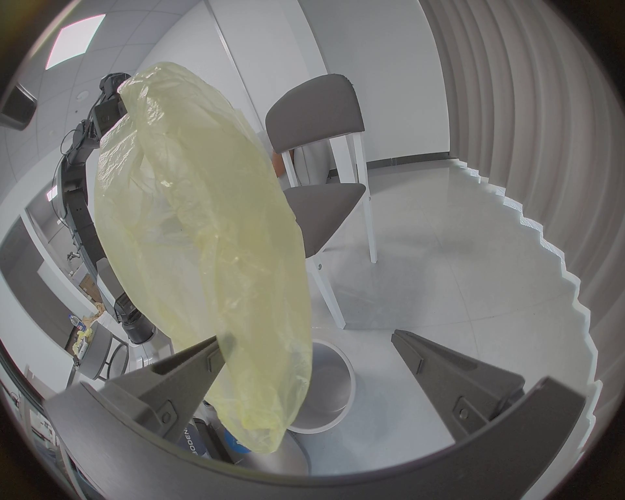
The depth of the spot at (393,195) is 121.9 cm.
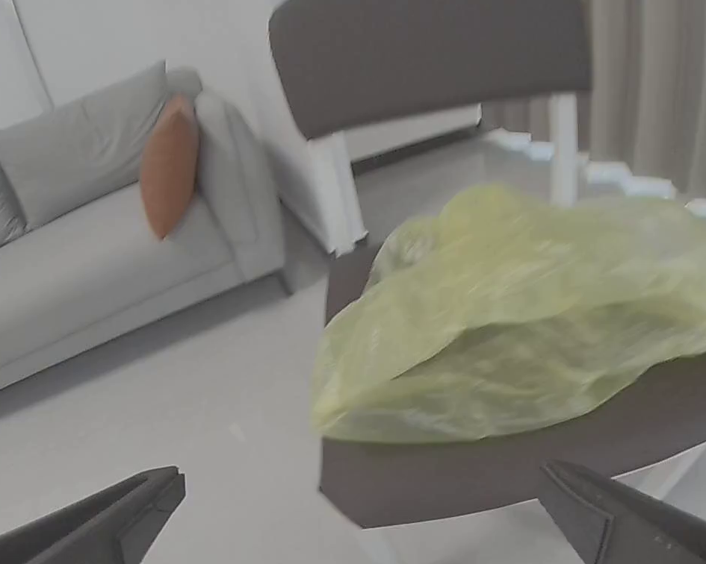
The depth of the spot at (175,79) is 136.2 cm.
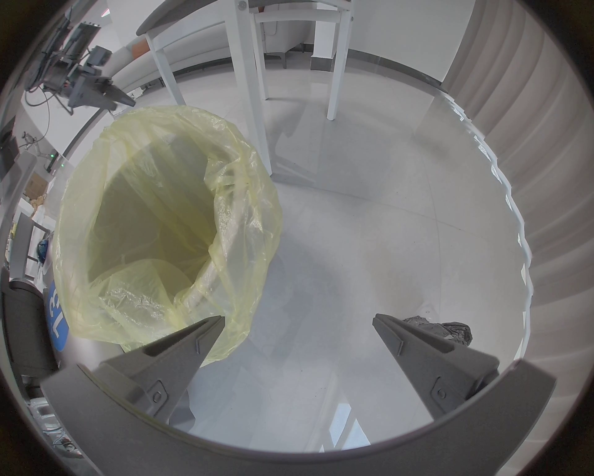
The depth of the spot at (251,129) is 27.1 cm.
